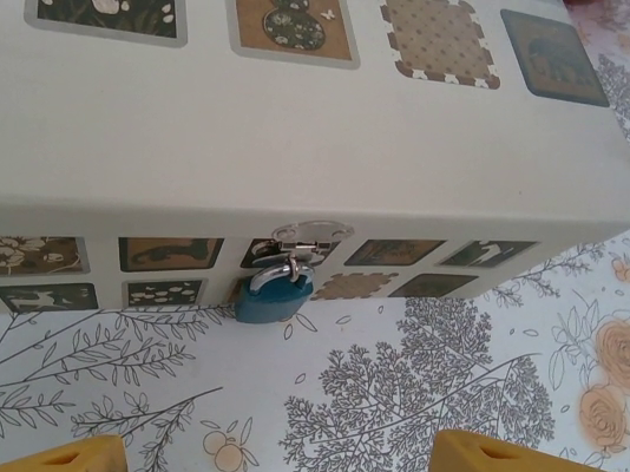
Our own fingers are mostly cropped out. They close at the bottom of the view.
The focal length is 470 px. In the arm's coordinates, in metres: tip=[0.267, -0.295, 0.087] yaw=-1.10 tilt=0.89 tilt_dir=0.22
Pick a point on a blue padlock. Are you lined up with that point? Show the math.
Blue padlock: pixel (275, 294)
Going straight down, the gripper lands at: (214, 469)
Gap right in the picture: about 0.014 m
Gap up in the picture: about 0.057 m
Picture right, in the arm's axes = (cos(yaw), sin(yaw)) = (cos(-1.10), sin(-1.10)) = (0.454, -0.891)
Picture up, in the arm's axes = (-sin(yaw), cos(yaw)) = (0.891, 0.454)
Move = gap right * picture right + gap up * picture up = 0.014 * (0.454, -0.891) + 0.057 * (0.891, 0.454) = (0.057, 0.013) m
Target = tip + move = (0.267, -0.295) + (0.057, 0.013) = (0.324, -0.282) m
Length of the move = sqrt(0.057^2 + 0.013^2) = 0.058 m
Lined up (within 0.02 m)? 0.058 >= 0.02, so no
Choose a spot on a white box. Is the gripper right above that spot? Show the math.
White box: pixel (76, 135)
Going straight down, the gripper lands at: (214, 469)
Gap right in the picture: about -0.047 m
Gap up in the picture: about 0.068 m
Picture right, in the arm's axes = (cos(yaw), sin(yaw)) = (cos(-1.10), sin(-1.10)) = (0.454, -0.891)
Picture up, in the arm's axes = (-sin(yaw), cos(yaw)) = (0.891, 0.454)
Move = gap right * picture right + gap up * picture up = -0.047 * (0.454, -0.891) + 0.068 * (0.891, 0.454) = (0.039, 0.073) m
Target = tip + move = (0.267, -0.295) + (0.039, 0.073) = (0.306, -0.222) m
Length of the move = sqrt(0.039^2 + 0.073^2) = 0.083 m
Lined up (within 0.02 m)? 0.083 >= 0.02, so no
